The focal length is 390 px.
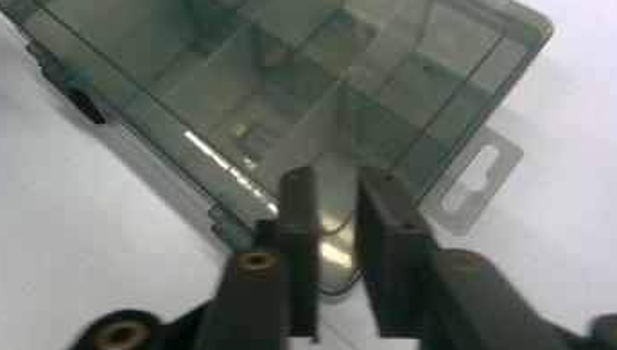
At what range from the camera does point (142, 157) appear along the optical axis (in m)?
0.194

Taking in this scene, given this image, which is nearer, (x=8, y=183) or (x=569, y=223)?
(x=569, y=223)

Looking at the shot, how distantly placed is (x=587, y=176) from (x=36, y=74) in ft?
0.956

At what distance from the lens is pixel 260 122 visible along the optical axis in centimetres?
19.7

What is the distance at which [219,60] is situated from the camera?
0.548 ft

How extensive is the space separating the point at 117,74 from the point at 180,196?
0.198 ft

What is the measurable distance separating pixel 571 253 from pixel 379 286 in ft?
0.427

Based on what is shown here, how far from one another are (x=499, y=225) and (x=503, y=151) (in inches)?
1.50

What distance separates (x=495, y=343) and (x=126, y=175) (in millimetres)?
182

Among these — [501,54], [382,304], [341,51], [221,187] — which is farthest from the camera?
[341,51]

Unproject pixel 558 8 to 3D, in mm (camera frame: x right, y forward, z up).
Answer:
(139, 220, 93)

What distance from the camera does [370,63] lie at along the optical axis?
0.565 feet

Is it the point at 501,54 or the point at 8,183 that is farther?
the point at 8,183

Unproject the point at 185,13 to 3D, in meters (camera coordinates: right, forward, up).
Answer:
(-0.063, 0.200, 0.083)

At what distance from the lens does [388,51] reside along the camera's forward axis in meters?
0.180

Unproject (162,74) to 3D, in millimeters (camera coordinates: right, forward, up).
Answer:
(-80, 212, 55)

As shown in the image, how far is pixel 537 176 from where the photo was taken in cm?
18.0

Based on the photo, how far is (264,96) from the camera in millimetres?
203

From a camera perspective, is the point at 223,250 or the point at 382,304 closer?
the point at 382,304

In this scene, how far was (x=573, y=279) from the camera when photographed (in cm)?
16.1

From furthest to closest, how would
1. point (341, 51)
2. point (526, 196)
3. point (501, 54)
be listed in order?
point (341, 51)
point (526, 196)
point (501, 54)

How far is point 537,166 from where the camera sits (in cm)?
18.2

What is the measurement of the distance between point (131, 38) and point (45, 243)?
0.105 metres
